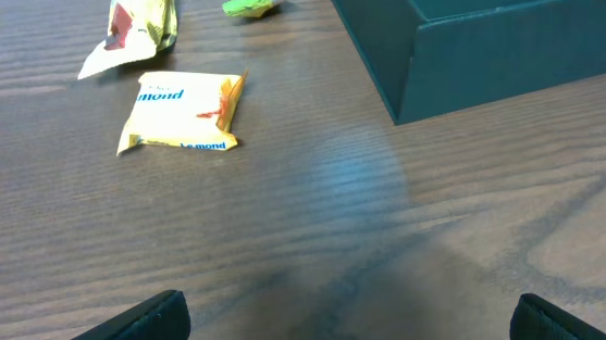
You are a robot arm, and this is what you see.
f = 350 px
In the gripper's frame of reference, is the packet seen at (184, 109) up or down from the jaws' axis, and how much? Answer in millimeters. up: 20 millimetres
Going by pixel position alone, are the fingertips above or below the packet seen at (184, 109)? below
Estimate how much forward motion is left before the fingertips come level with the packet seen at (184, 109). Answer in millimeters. 144 millimetres
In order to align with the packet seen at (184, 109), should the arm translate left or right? left
